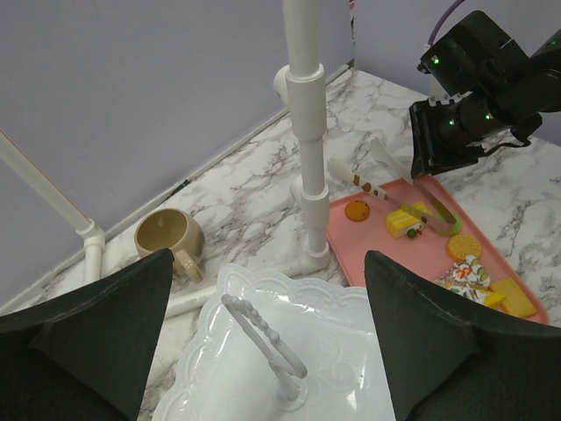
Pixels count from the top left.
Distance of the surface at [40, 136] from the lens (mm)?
Roughly 498 millimetres.
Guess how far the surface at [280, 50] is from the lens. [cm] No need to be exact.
Roughly 72 centimetres.
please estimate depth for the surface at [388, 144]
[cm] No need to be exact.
Roughly 68 centimetres.
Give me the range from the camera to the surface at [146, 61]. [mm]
Roughly 549 millimetres.
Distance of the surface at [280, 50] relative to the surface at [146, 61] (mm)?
Roughly 295 millimetres.
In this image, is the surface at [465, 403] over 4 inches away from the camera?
Nope.
